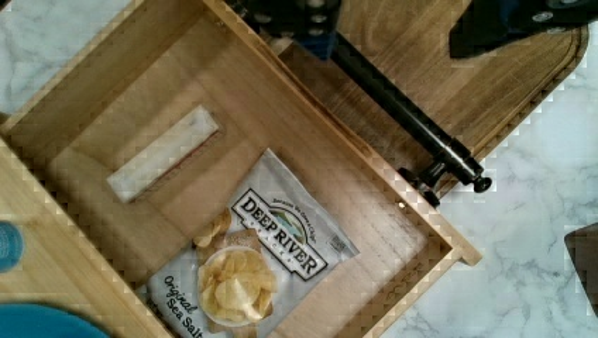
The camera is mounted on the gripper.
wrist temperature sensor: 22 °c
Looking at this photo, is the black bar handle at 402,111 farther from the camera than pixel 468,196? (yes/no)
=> No
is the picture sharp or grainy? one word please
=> grainy
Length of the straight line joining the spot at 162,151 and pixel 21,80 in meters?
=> 0.21
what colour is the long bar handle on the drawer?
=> the handle is black.
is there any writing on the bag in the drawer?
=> yes, there is
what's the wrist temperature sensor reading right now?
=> it's reading 22 °c.
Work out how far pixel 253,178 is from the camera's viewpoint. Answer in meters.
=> 0.42
